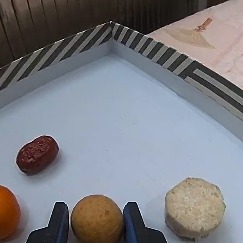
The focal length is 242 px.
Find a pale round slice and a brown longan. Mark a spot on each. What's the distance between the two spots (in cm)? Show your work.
Pale round slice: at (194, 208), depth: about 10.5 cm
Brown longan: at (96, 222), depth: about 10.5 cm
Difference in the image plane: about 4.7 cm
Depth difference = 10.5 - 10.5 = 0.0 cm
Straight-line distance = sqrt(difference in the image plane^2 + depth difference^2) = sqrt(4.7^2 + 0.0^2) = 4.7 cm
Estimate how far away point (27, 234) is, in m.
0.13
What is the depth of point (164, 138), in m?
0.16
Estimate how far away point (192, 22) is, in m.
0.28
